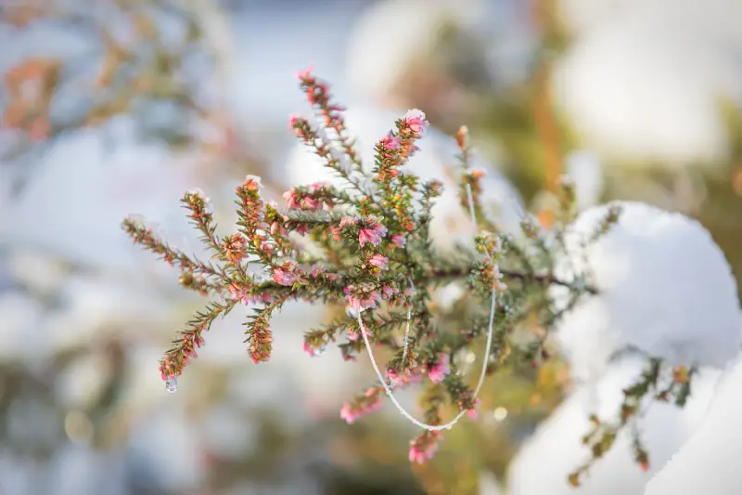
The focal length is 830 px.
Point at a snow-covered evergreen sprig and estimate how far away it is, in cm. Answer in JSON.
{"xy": [371, 267], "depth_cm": 23.6}
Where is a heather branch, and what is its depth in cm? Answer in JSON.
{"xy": [168, 250], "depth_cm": 24.2}
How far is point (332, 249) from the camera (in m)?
0.271
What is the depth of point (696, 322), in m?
0.289
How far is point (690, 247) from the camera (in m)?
0.292
